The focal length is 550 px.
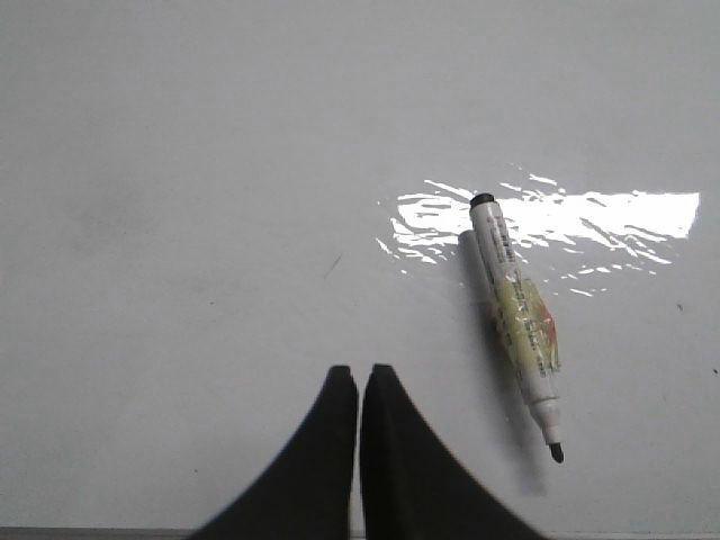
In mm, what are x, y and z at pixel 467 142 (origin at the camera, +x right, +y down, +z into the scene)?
(64, -63, 334)

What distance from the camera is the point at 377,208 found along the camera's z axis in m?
0.315

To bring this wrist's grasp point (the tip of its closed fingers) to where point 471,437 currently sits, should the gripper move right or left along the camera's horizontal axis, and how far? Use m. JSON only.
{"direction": "right", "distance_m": 0.053}

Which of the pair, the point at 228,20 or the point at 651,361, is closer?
the point at 651,361

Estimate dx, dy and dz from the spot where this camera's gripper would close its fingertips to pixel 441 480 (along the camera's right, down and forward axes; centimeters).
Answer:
(1.1, -0.2, -4.3)

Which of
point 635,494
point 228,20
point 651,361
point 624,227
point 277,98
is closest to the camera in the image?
point 635,494

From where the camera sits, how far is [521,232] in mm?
308

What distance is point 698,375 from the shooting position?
275mm

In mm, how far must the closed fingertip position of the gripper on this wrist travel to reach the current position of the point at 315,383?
163

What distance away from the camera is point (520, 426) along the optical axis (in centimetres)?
26.6

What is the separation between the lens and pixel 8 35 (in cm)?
36.8

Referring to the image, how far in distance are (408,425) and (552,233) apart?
0.799ft

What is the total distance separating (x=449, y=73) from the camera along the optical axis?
0.355 meters

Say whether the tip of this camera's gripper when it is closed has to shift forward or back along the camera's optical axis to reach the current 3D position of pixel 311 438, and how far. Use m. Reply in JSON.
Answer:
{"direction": "back", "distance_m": 0.032}

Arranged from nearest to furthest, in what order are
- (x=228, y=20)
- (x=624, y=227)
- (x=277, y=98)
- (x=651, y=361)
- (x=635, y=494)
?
1. (x=635, y=494)
2. (x=651, y=361)
3. (x=624, y=227)
4. (x=277, y=98)
5. (x=228, y=20)

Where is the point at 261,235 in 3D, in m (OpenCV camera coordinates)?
(-0.055, -0.007, 0.308)

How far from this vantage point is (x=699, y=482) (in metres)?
0.255

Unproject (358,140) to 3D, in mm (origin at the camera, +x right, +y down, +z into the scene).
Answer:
(-2, -65, 335)

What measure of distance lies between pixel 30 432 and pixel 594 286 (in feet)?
0.948

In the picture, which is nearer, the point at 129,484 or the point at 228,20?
the point at 129,484

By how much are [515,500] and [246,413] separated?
0.130 meters

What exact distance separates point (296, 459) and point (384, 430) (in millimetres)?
15

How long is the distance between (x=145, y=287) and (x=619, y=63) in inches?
12.50

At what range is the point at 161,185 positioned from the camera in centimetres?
32.1

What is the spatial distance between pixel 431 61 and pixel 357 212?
120mm

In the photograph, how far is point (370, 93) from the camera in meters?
0.349

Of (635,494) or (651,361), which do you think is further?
(651,361)
